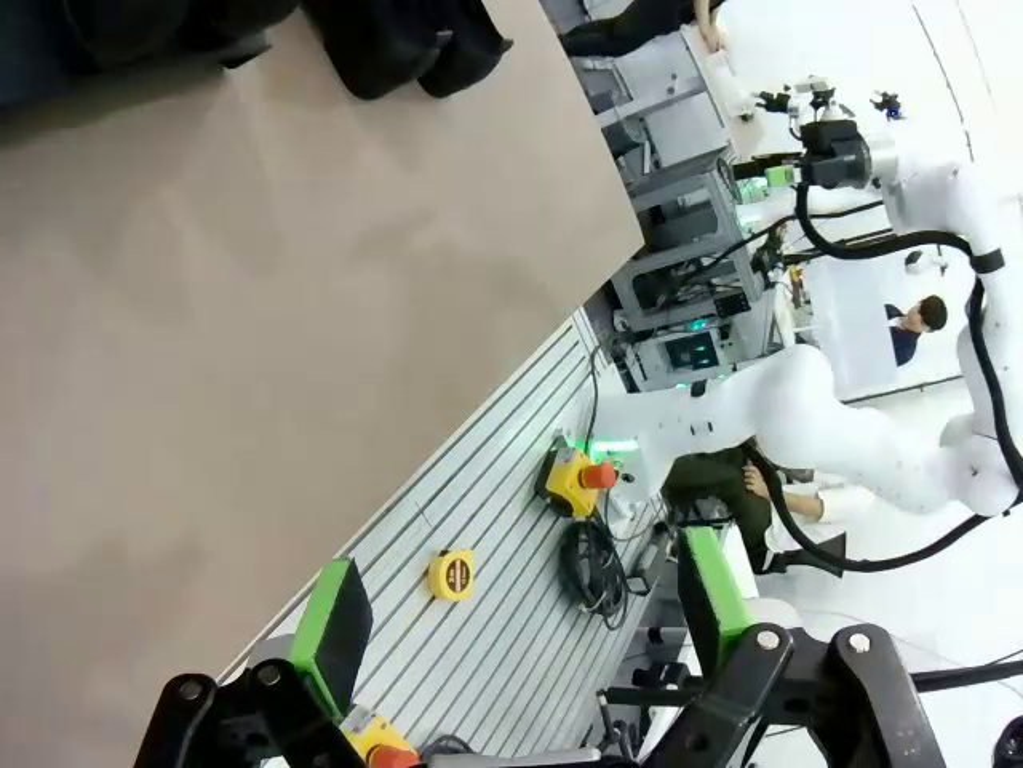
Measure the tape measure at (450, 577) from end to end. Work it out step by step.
Physical size ≈ 5.7 cm
Endpoints: (450, 552), (450, 600)
Size in pixels = 600 - 552 = 48 px
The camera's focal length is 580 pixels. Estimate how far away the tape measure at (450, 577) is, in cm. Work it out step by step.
Distance from the camera = focal length · physical size / size in pixels = 580 · 5.7 / 48 = 68.9 cm
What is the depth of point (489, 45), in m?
0.531
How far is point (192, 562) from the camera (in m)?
0.318
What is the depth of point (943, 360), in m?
3.260
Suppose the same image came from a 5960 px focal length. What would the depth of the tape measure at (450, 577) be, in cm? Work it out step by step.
Distance from the camera = focal length · physical size / size in pixels = 5960 · 5.7 / 48 = 707.8 cm
